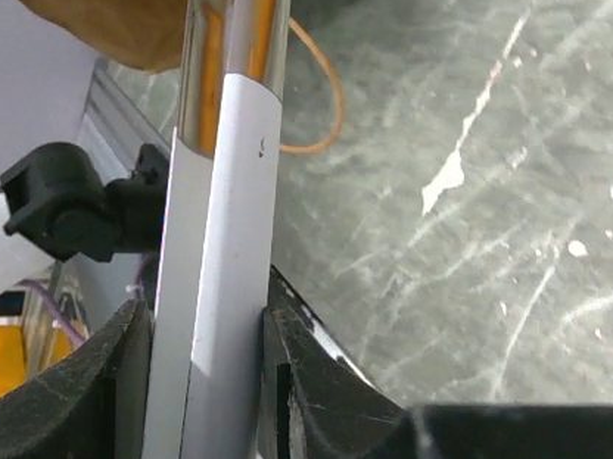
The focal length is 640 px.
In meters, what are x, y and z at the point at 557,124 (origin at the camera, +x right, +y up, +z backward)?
(0.115, 0.049, -0.310)

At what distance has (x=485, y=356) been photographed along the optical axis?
332 millimetres

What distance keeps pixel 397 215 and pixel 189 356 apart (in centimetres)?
26.3

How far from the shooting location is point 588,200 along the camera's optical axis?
0.976ft

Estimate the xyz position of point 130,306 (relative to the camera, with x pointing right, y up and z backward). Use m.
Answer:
(-0.039, -0.017, -0.138)

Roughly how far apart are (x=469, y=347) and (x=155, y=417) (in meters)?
0.24

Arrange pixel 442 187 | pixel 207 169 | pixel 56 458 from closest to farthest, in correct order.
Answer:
pixel 56 458, pixel 207 169, pixel 442 187

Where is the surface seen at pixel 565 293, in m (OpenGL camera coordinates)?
(0.116, -0.029, -0.303)

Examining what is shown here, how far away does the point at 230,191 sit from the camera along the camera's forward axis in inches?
5.64

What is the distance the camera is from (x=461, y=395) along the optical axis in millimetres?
340

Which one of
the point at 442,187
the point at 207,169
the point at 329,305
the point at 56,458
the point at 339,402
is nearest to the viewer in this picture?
the point at 56,458

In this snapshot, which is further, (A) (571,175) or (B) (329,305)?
(B) (329,305)

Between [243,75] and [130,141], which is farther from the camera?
[130,141]

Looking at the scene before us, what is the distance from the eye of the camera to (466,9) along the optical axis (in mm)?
352

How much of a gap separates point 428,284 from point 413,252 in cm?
2.1

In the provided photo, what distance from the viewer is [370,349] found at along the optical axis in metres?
0.39

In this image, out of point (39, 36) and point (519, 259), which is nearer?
point (519, 259)

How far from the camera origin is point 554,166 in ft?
1.02

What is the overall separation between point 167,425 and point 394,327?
26.5 cm

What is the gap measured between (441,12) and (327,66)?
0.09m

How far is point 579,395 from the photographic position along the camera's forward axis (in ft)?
0.97

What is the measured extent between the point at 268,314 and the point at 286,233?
1.077ft

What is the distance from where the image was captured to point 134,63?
450mm
